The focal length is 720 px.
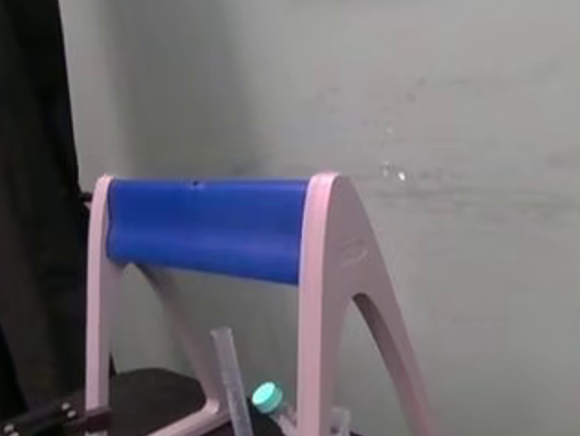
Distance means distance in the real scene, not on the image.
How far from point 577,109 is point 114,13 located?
2.897 feet

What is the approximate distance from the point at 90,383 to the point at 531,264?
0.48 m

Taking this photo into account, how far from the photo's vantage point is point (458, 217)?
857 mm

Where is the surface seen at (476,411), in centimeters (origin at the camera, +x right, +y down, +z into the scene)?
(24.2, 25.1, 90.5)

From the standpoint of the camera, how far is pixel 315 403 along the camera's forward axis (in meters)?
0.45

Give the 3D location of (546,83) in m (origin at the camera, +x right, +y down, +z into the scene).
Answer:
(0.263, -0.138, 0.733)

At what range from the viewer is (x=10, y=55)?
1.01 meters

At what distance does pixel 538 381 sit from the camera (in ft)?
2.70

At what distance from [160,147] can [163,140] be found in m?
0.02

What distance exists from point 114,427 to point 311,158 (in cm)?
45.2

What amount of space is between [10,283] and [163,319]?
435mm

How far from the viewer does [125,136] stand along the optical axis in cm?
140.5

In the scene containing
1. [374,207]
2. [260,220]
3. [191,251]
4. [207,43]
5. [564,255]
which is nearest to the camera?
[260,220]

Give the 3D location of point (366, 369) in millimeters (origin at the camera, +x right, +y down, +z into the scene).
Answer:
(114, 224, 1047)

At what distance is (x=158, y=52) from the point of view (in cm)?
124.7

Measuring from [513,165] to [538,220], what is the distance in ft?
0.22

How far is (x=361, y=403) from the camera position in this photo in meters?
1.08

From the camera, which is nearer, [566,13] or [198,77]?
[566,13]

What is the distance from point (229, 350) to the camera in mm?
638

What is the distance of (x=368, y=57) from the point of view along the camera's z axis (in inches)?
35.69

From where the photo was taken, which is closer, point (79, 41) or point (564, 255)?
point (564, 255)

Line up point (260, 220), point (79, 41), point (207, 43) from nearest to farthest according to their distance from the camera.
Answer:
point (260, 220)
point (207, 43)
point (79, 41)

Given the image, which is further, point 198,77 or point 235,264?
point 198,77
